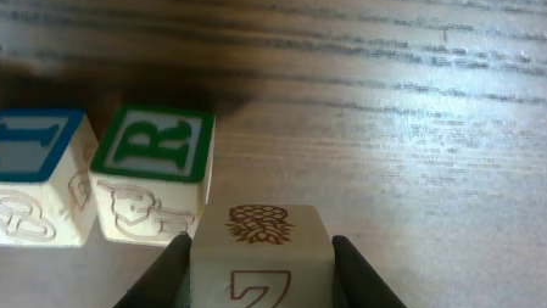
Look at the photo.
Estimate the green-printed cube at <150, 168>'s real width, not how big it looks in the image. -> About 3.0 centimeters, judging by the image.
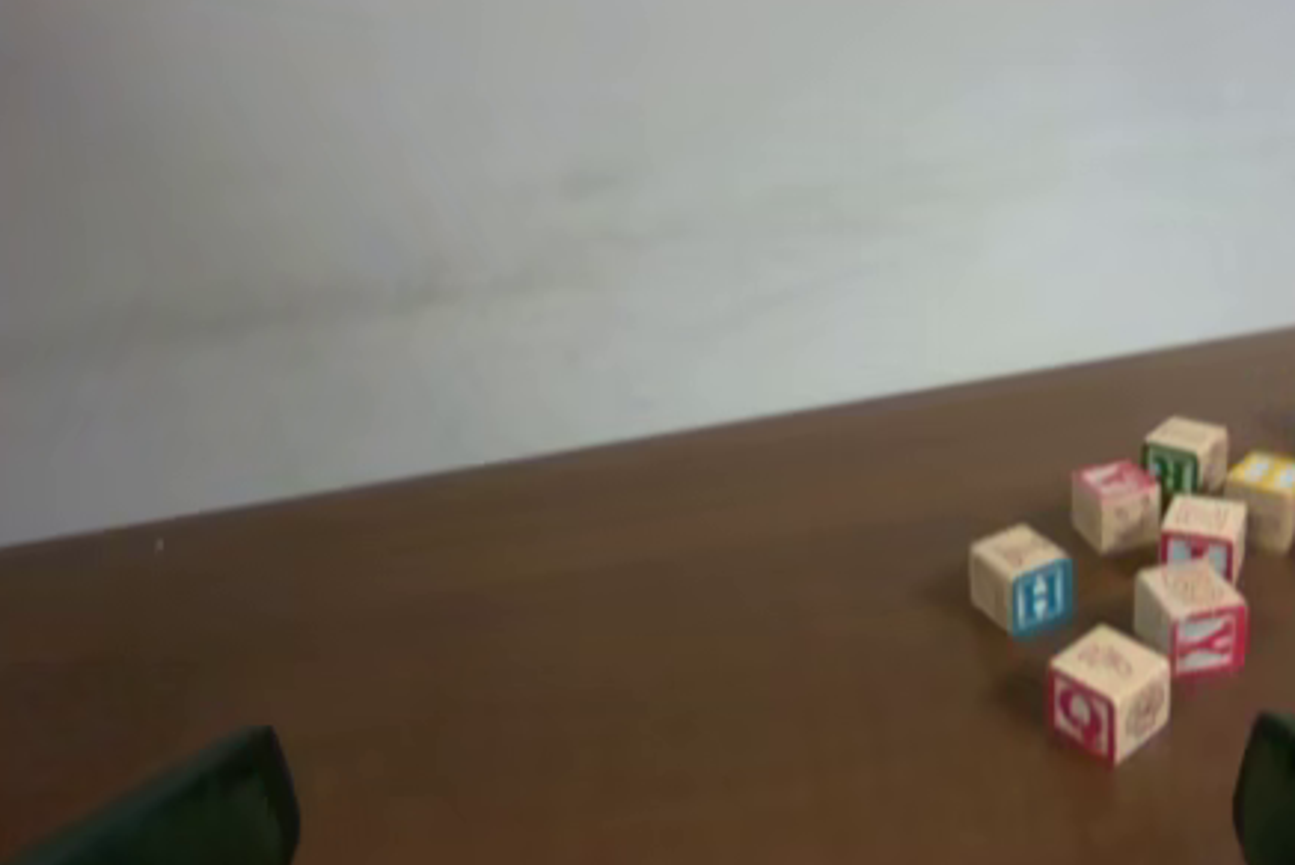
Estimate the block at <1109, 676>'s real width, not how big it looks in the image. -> About 4.6 centimeters, judging by the image.
